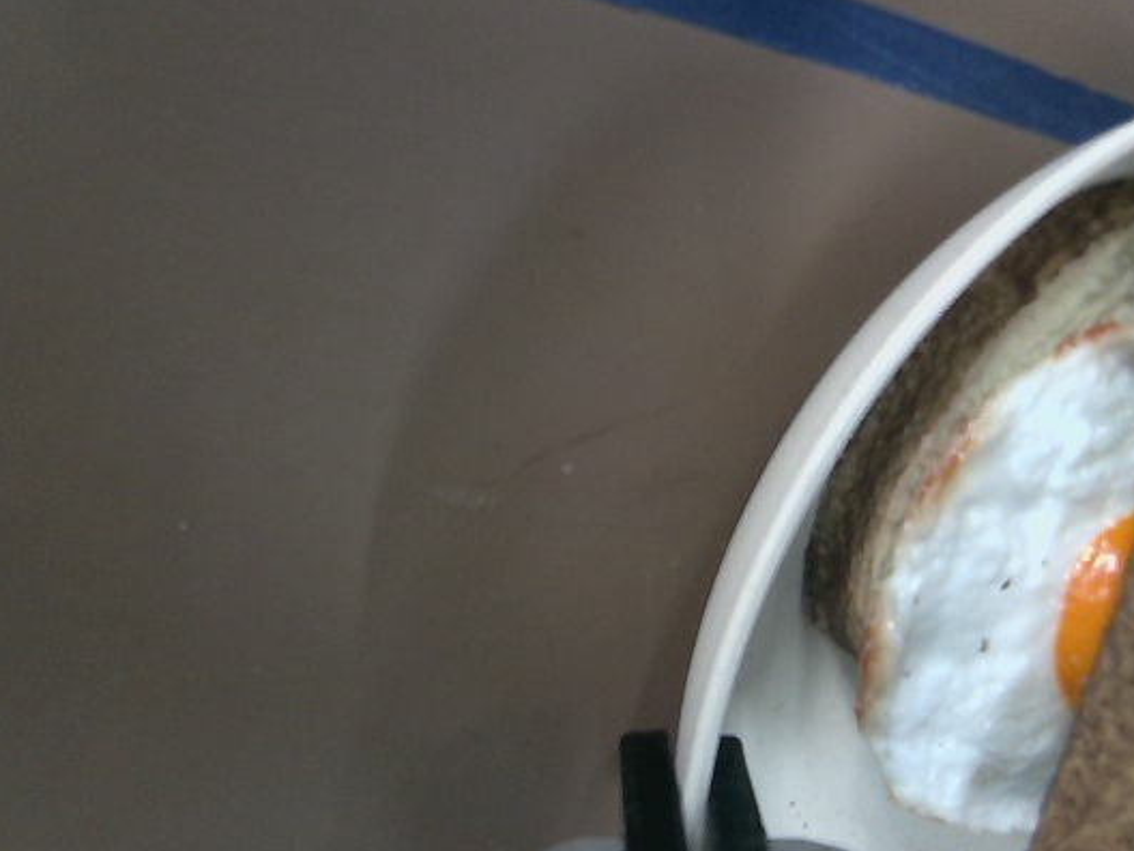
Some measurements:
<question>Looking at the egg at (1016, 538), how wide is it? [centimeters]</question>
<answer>approx. 3.5 centimeters</answer>
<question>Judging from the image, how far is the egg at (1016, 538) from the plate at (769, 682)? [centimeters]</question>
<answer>approx. 4.6 centimeters</answer>
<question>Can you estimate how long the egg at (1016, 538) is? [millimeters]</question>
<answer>approx. 82 millimeters</answer>
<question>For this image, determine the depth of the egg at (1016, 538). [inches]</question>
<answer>approx. 6.0 inches</answer>
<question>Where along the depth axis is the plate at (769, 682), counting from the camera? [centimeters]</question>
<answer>approx. 16.6 centimeters</answer>
